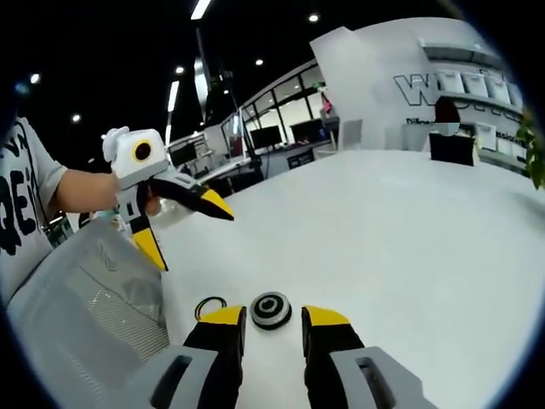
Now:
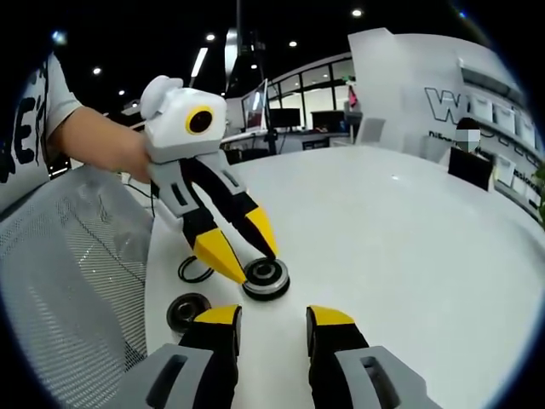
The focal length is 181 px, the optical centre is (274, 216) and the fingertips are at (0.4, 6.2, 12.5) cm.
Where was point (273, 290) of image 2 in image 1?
[277, 320]
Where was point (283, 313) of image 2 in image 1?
[287, 339]
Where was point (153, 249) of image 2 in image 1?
[167, 296]
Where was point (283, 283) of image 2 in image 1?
[286, 312]
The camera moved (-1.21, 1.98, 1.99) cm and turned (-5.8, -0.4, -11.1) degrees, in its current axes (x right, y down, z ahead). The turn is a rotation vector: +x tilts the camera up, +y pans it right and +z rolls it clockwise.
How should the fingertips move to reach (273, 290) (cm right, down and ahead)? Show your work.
In image 1: (277, 320)
Lens distortion: too large to triangulate
Estimated depth ≈ 13.7 cm
Right of the camera ≈ -0.1 cm
Down from the camera ≈ 5.9 cm
Offset = (right, down, depth) - fingertips = (-0.1, 5.9, 13.7) - (0.4, 6.2, 12.5) = (-0.5, -0.3, 1.2) cm
If I closed now, would that point be between the fingertips? maybe
